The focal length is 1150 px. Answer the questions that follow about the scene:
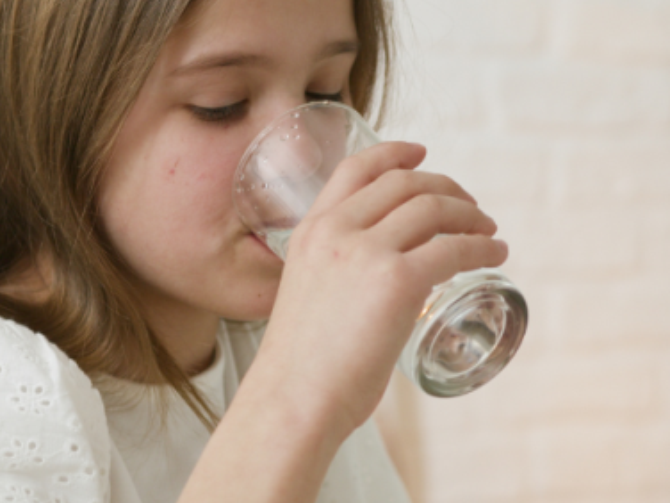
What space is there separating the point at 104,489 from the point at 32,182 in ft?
0.66

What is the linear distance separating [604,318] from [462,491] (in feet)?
1.04

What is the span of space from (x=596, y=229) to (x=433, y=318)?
113 centimetres

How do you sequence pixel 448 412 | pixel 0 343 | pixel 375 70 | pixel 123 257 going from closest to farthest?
pixel 0 343 → pixel 123 257 → pixel 375 70 → pixel 448 412

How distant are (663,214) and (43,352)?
4.14ft

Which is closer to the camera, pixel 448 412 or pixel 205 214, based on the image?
pixel 205 214

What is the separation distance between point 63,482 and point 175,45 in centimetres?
25

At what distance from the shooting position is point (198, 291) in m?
0.68

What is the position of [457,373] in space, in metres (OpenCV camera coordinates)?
(0.06, 0.06, 0.57)

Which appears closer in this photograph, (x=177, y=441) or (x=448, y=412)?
(x=177, y=441)

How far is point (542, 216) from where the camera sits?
1593mm

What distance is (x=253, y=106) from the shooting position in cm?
65

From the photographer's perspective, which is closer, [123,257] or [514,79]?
[123,257]

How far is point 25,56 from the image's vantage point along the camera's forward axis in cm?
68

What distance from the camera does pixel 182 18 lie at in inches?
25.7

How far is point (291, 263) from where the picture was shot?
0.55 metres

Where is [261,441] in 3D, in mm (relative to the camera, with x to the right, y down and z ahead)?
(-33, 85, 519)

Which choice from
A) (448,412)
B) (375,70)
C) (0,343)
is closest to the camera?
(0,343)

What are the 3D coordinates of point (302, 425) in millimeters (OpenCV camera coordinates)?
(-15, 78, 522)

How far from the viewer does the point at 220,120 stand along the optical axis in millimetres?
652

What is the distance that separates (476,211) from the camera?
1.84ft

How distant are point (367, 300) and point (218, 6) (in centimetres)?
22

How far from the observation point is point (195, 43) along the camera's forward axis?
649 mm
